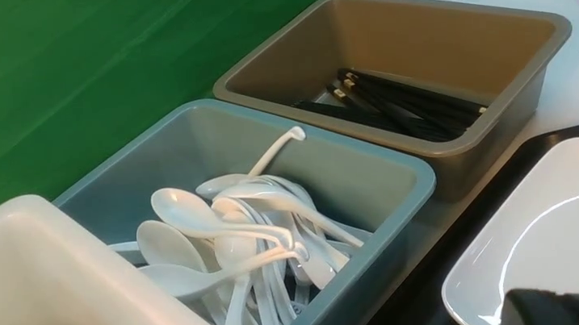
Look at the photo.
The spot at (x=103, y=292) sits 50.1cm from the camera.
The distance from the spot at (x=169, y=118) to the spot at (x=169, y=35) is 8.4cm.
The camera sees the spot at (x=380, y=114) at a depth of 81.7cm.
The straight-line distance between the spot at (x=380, y=114) and the spot at (x=102, y=114) is 30.4cm.
The distance from the spot at (x=468, y=45) to the spot at (x=383, y=12) is 11.5cm.
The spot at (x=102, y=114) has a depth from the camera of 70.6cm.
The scene depth at the spot at (x=169, y=35) is 74.2cm.
